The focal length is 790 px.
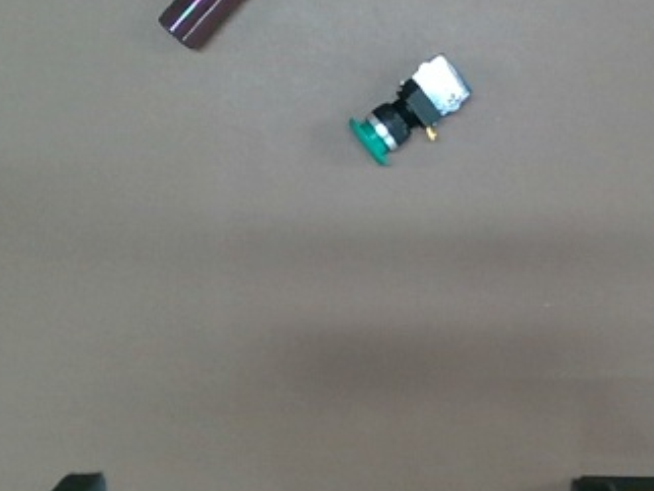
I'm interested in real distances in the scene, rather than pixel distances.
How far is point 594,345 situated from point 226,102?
1.014 ft

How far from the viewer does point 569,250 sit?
53.9cm

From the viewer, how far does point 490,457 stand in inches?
22.46

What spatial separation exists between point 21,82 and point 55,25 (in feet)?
0.151

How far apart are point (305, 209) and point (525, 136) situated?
0.159 meters

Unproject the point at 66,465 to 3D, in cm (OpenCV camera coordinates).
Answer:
(-18.9, 16.0, 59.9)

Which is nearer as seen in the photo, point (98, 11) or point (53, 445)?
point (98, 11)

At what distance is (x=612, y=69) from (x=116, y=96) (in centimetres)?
33.8

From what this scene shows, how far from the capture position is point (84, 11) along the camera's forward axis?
1.766ft

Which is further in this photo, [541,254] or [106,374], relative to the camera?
[106,374]

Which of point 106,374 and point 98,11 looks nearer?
point 98,11

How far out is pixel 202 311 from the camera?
0.569m

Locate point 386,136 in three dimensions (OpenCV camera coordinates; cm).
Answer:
(4.0, -7.1, 50.9)

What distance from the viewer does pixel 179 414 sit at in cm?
58.4

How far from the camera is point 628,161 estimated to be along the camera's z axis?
52.4 centimetres

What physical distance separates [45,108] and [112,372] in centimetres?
19.2

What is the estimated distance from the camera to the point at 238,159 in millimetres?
547

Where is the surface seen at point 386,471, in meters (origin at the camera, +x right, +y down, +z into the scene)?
(0.045, 0.165, 0.579)

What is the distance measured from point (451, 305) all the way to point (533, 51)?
184 millimetres

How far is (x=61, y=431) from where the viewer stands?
594 millimetres

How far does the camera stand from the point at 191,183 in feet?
1.815
